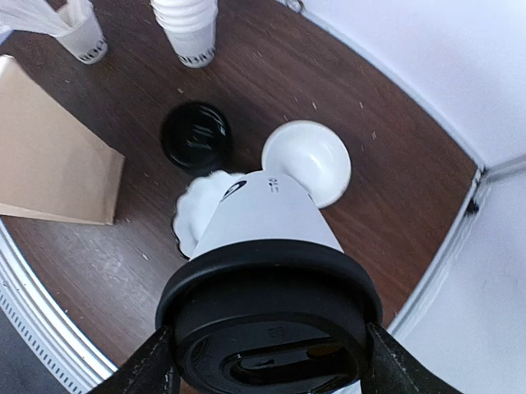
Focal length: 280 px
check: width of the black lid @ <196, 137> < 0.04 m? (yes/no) No
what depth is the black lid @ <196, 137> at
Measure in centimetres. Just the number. 35.0
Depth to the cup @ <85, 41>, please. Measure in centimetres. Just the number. 36.7
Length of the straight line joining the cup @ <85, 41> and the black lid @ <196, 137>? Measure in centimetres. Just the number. 30.2
